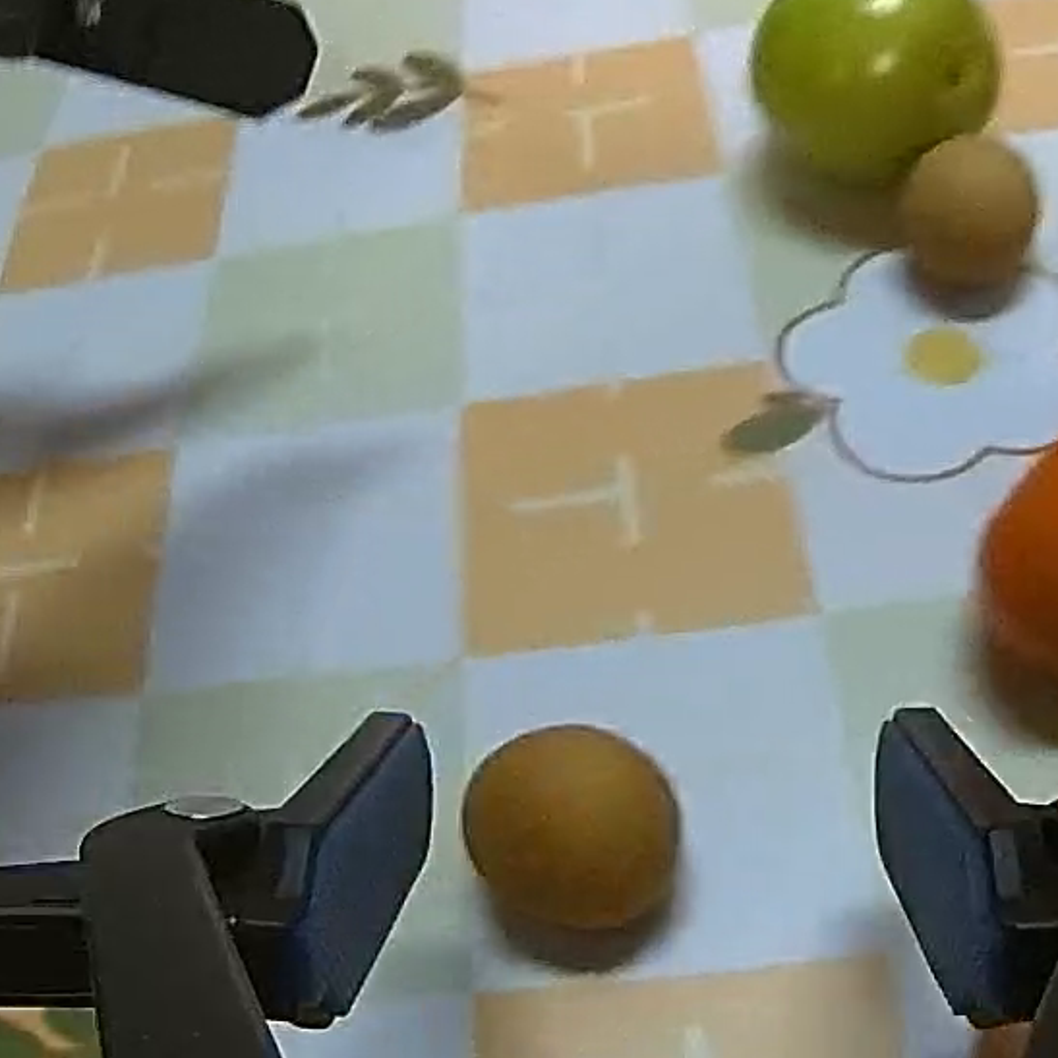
Q: Which is the shorter object by length in real life, the green fruit seen at x=875, y=58 or the small brown fruit seen at x=563, y=809?
A: the small brown fruit
Q: i need to know: does the green fruit seen at x=875, y=58 go farther from the camera or closer to the camera when it's moved to the small brown fruit seen at x=563, y=809?
A: closer
Q: When the small brown fruit seen at x=563, y=809 is moved to the green fruit seen at x=875, y=58, does it go right or left in the photo?
A: right
Q: Vertically in the image, from the small brown fruit seen at x=563, y=809 to the green fruit seen at x=875, y=58: up or down?
A: up
